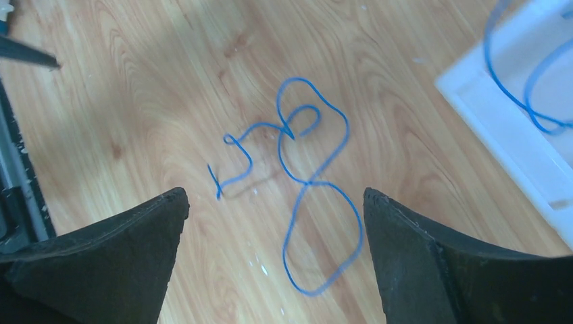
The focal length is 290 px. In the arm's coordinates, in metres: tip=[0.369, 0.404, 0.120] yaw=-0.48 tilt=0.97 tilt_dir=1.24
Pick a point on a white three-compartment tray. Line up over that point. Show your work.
White three-compartment tray: at (534, 154)
Going straight down, the gripper lands at: (304, 189)
Gap right in the picture ≈ 0.148 m
Gap up in the picture ≈ 0.022 m
Picture right, in the arm's axes = (cos(yaw), sin(yaw)) = (cos(-0.48), sin(-0.48)) = (0.887, -0.462)
Picture up, in the arm's axes = (-sin(yaw), cos(yaw)) = (0.462, 0.887)
Move = gap right × picture right + gap up × picture up = 0.148 × (0.887, -0.462) + 0.022 × (0.462, 0.887) = (0.141, -0.049) m
Target = tip + move = (0.369, 0.404) + (0.141, -0.049) = (0.510, 0.355) m
Length of the move = √(0.141² + (-0.049)²) = 0.149 m
Lined up before the move (within 0.02 m)? 0.149 ≥ 0.02, so no
